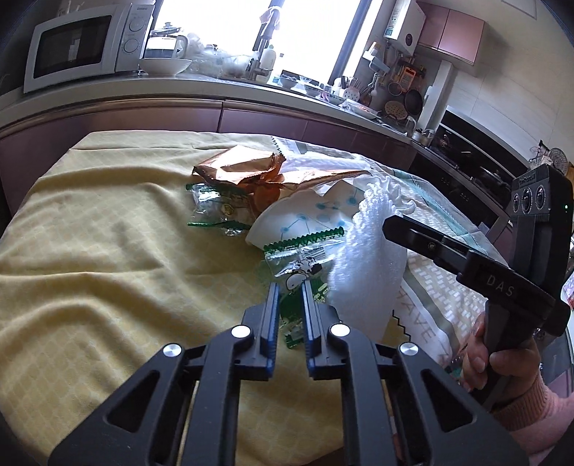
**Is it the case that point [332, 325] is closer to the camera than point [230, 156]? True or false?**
True

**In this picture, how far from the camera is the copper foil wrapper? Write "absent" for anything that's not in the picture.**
Somewhere near 0.201m.

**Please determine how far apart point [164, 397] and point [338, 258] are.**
It's about 0.114m.

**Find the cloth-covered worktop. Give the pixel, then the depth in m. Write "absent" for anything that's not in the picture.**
[103, 250], 0.125m

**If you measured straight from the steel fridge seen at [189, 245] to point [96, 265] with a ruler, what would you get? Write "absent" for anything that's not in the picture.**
absent

